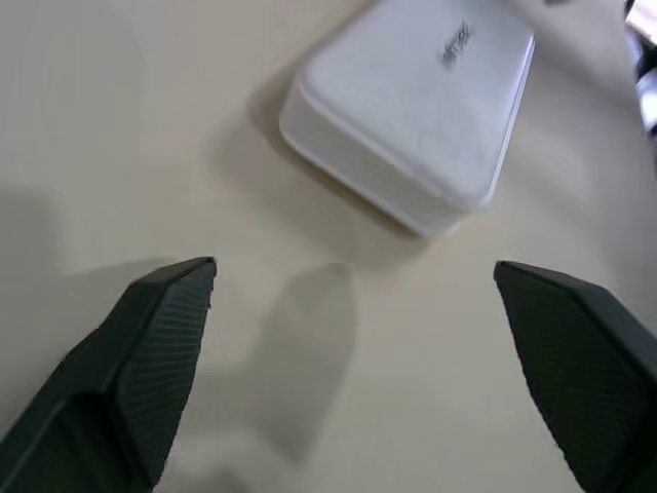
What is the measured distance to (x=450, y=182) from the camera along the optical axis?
127 mm

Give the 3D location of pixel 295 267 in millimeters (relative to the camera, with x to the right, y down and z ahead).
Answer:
(-10, 6, 126)

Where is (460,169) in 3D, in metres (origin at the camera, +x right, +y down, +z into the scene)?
(0.043, -0.025, 0.131)

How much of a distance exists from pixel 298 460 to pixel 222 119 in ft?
0.36

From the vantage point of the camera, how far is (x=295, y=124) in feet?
0.44

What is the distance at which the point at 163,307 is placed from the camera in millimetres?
69

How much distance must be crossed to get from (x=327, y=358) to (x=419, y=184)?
61 mm

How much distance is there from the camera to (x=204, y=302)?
92 mm

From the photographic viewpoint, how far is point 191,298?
84mm

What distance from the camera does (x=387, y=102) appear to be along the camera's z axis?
13.2cm

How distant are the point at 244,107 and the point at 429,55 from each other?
2.85 inches

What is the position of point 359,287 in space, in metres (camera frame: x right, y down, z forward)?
(0.010, 0.013, 0.132)

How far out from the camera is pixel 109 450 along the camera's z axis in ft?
0.20

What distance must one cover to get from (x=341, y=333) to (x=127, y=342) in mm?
71

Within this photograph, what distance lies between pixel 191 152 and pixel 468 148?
0.09 m

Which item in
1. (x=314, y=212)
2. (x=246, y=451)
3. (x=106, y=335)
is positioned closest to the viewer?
(x=106, y=335)

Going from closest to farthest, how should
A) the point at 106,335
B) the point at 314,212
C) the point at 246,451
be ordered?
the point at 106,335 → the point at 246,451 → the point at 314,212

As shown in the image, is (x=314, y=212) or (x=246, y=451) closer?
(x=246, y=451)

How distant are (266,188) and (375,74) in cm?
5.3

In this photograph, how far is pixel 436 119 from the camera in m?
0.14

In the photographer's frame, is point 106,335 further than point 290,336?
No

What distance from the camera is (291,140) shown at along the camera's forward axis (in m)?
0.14
